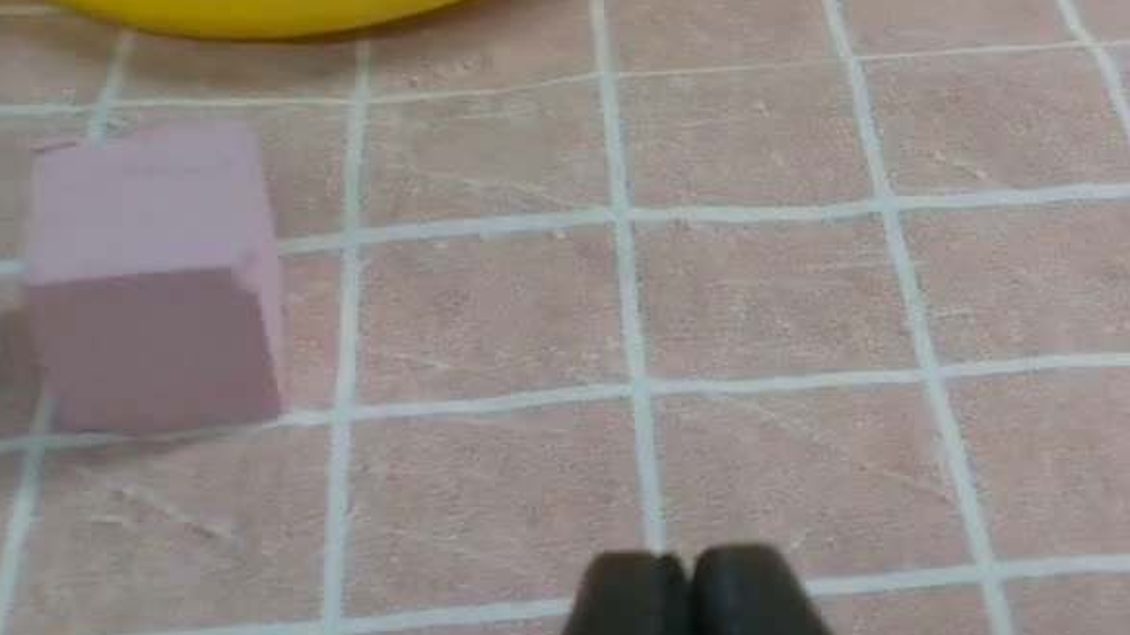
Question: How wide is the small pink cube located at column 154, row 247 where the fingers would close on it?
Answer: around 3.6 centimetres

